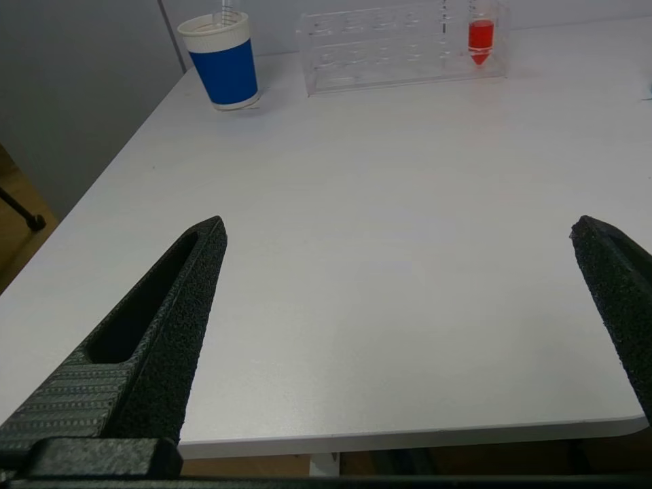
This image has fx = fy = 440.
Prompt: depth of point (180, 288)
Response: I'd estimate 9.5 cm.

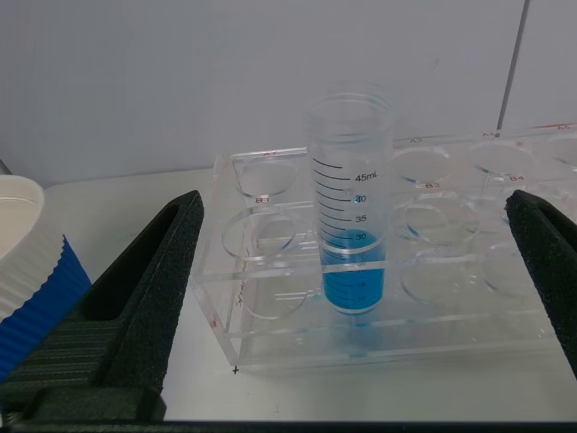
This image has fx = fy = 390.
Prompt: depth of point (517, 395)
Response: I'd estimate 17.6 cm.

